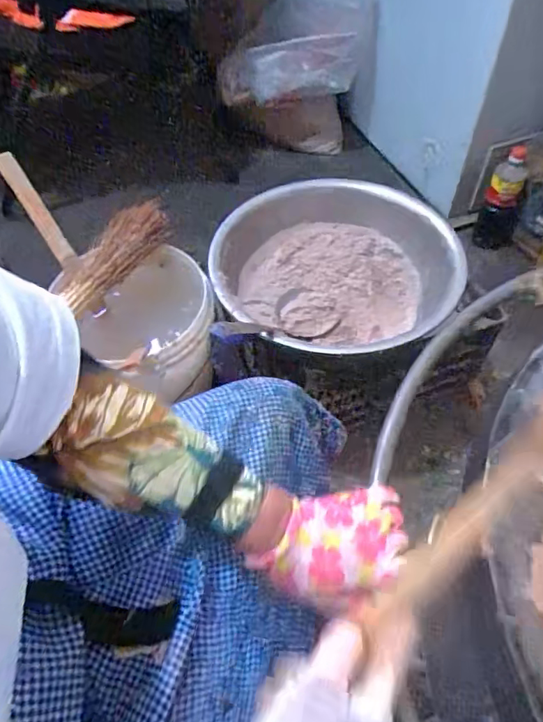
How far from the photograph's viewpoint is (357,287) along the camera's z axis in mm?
946

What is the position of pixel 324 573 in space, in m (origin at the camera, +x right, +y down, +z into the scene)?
(0.043, 0.174, 0.434)

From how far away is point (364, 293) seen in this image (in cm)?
94.1

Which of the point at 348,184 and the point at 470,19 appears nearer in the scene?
the point at 348,184

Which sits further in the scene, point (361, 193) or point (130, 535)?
point (361, 193)

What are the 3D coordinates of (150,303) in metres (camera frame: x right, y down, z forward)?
(-0.218, -0.105, 0.957)

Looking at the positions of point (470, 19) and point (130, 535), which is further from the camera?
point (470, 19)

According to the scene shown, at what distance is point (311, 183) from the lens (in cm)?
101.2

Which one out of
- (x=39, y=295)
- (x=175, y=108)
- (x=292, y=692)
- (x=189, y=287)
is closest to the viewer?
(x=292, y=692)

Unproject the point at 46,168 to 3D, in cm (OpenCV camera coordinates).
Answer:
(-74.0, -63.2, 173.8)

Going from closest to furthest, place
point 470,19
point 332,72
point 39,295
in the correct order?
point 39,295
point 470,19
point 332,72

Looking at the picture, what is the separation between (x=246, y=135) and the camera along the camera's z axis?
5.728 ft

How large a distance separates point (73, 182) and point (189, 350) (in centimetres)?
125.3

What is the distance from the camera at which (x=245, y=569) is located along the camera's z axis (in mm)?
438

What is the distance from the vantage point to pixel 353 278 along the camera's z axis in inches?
37.69

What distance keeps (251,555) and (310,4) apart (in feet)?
5.479

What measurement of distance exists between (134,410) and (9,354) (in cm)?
11.0

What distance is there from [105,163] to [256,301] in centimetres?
117.4

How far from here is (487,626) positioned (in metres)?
0.394

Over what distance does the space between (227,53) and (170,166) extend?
0.421m

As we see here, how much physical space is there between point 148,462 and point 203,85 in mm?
1572

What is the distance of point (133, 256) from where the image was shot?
835mm

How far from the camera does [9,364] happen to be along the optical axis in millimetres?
314
